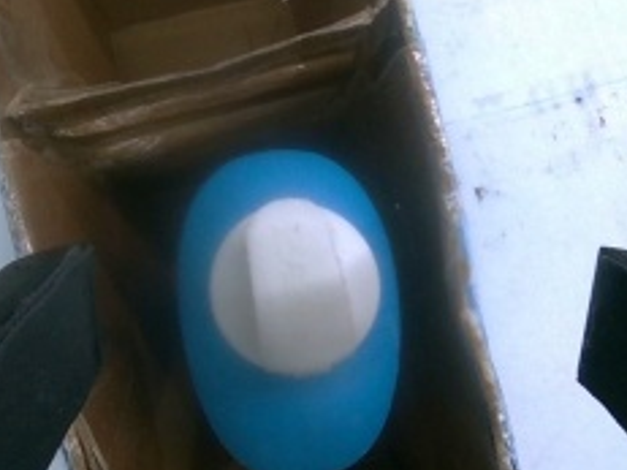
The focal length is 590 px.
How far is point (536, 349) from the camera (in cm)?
30.6
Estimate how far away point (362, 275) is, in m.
0.110
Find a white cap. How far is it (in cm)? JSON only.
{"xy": [294, 286], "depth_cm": 10.6}
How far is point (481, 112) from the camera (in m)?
0.315
